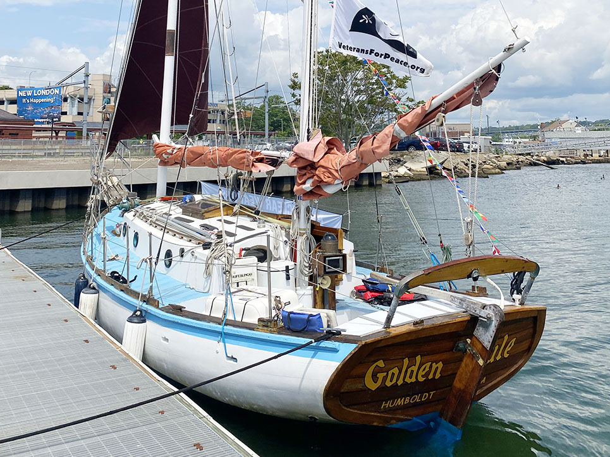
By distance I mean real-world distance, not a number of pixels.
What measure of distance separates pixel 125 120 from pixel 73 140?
104ft

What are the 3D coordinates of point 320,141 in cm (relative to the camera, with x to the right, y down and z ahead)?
(25, -145, 973)

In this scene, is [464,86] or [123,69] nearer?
[464,86]

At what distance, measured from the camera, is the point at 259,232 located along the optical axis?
1070cm

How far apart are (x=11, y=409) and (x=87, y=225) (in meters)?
10.8

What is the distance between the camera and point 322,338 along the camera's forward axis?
792 centimetres

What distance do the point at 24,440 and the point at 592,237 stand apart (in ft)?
88.3

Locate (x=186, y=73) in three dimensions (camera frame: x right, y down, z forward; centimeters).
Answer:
(-374, -491, 1846)

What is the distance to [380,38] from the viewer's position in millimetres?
10142

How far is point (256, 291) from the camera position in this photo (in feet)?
32.9

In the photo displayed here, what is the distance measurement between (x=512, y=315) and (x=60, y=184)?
109 ft

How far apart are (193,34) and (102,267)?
8.21 metres

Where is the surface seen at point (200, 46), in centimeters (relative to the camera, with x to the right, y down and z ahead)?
(-330, -577, 1848)

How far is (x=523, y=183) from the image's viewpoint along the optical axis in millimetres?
63011

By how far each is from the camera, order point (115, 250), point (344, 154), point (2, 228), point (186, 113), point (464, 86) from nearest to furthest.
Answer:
point (464, 86) < point (344, 154) < point (115, 250) < point (186, 113) < point (2, 228)

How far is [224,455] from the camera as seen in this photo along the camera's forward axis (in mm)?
6966

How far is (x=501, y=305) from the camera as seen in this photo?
328 inches

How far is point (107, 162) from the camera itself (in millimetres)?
37942

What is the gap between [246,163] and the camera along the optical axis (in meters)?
11.4

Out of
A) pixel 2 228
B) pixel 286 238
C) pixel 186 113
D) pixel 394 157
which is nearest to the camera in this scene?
pixel 286 238

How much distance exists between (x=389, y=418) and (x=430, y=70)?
5852 millimetres

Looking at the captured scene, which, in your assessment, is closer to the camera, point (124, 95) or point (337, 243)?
point (337, 243)
